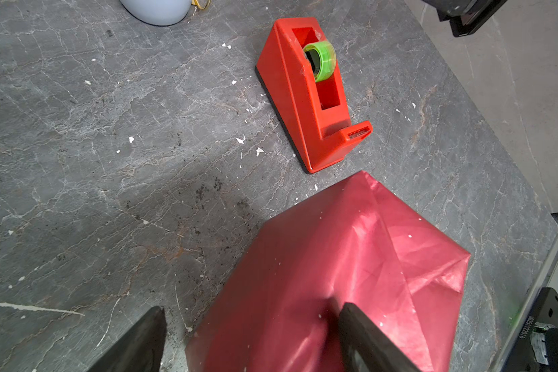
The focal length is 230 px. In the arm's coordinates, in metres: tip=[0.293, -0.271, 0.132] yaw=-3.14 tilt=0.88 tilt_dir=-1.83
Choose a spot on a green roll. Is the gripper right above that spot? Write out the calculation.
Green roll: at (318, 51)
Going straight down, the gripper lands at: (250, 322)
Gap right in the picture ≈ 0.085 m
Gap up in the picture ≈ 0.222 m
Picture right, in the arm's axes = (cos(yaw), sin(yaw)) = (cos(-3.14), sin(-3.14)) = (-1.000, -0.002)
Picture up, in the arm's axes = (-sin(yaw), cos(yaw)) = (0.002, -1.000)
Move = gap right · picture right + gap up · picture up = 0.085 · (-1.000, -0.002) + 0.222 · (0.002, -1.000) = (-0.085, -0.222) m
New position = tip + move = (0.293, -0.271) + (-0.085, -0.222) = (0.208, -0.493) m
Length of the move = √((-0.085)² + (-0.222)²) = 0.238 m
Lined up (within 0.02 m)? 0.238 ≥ 0.02, so no
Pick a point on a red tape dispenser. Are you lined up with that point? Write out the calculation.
Red tape dispenser: at (298, 70)
Going straight down, the gripper lands at: (250, 322)
Gap right in the picture ≈ 0.068 m
Gap up in the picture ≈ 0.207 m
Picture right, in the arm's axes = (cos(yaw), sin(yaw)) = (cos(-3.14), sin(-3.14)) = (-1.000, -0.002)
Picture up, in the arm's axes = (-sin(yaw), cos(yaw)) = (0.002, -1.000)
Move = gap right · picture right + gap up · picture up = 0.068 · (-1.000, -0.002) + 0.207 · (0.002, -1.000) = (-0.068, -0.207) m
New position = tip + move = (0.293, -0.271) + (-0.068, -0.207) = (0.225, -0.478) m
Length of the move = √((-0.068)² + (-0.207)²) = 0.218 m
Lined up (within 0.02 m)? 0.218 ≥ 0.02, so no
